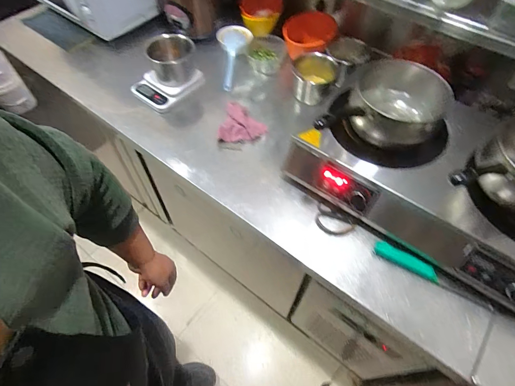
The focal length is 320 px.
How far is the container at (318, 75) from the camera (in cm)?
95.8
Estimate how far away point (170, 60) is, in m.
0.904
